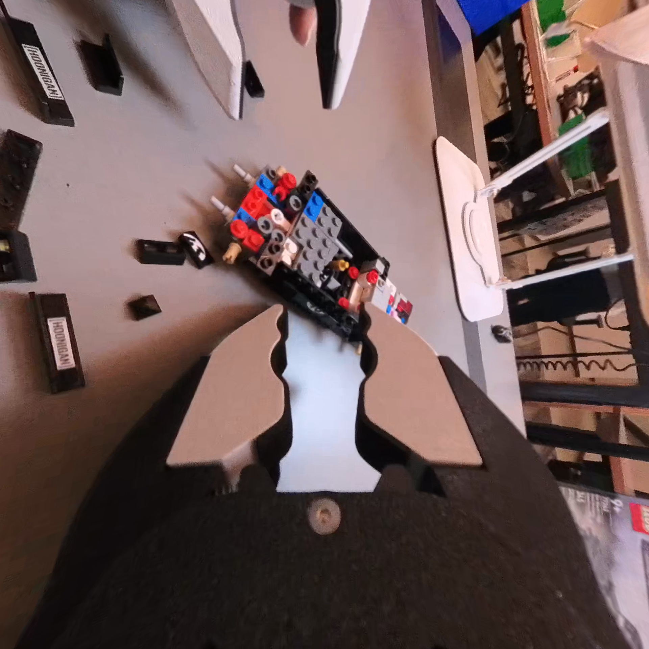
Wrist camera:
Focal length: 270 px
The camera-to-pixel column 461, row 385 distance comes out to 0.082 m.
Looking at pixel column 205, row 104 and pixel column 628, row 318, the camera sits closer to pixel column 205, row 104.
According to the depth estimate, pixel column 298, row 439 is 0.150 m from the camera.
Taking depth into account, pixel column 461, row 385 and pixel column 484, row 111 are 4.237 m apart.
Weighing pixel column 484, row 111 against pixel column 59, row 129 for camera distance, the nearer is pixel column 59, row 129.
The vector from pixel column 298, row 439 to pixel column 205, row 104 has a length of 0.178 m.
